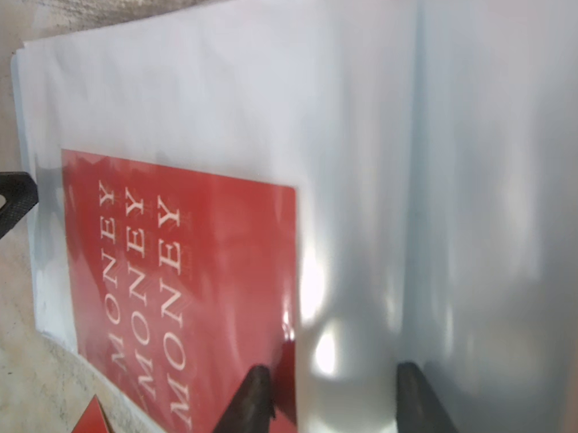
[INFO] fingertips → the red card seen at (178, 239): 61mm
